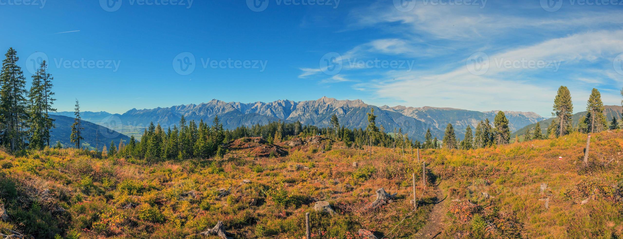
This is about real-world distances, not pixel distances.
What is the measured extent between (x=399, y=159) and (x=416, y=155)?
980 centimetres

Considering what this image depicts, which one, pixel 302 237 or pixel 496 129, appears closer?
pixel 302 237

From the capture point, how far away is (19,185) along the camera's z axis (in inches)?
487

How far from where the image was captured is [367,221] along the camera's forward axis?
15406 mm

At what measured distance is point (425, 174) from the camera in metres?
27.6

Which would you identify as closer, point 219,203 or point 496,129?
point 219,203

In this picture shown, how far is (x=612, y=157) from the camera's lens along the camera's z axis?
22.2 metres

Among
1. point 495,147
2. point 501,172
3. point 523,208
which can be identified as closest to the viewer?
point 523,208

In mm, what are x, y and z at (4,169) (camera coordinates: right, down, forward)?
(-21866, 3548, 15570)

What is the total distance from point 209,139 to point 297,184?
50.3 meters

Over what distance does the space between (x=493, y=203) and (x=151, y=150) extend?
7814 centimetres

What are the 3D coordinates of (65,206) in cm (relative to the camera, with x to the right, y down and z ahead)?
(-1413, 498, 1254)

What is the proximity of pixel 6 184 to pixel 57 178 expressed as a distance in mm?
5813

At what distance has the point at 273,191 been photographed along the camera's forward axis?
19.4m

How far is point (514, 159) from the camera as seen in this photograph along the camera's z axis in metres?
29.2

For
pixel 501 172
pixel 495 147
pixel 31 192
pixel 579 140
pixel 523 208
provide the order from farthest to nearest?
pixel 495 147, pixel 579 140, pixel 501 172, pixel 523 208, pixel 31 192

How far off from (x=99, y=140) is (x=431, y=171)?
86.5 metres

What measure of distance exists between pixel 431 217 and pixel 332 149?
145ft

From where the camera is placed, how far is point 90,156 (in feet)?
83.4

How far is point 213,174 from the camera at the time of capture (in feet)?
83.9

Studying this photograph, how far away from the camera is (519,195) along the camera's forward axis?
60.8 feet

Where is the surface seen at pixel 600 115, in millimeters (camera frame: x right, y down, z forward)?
(92860, -1134, 70188)

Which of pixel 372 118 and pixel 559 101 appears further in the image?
pixel 559 101
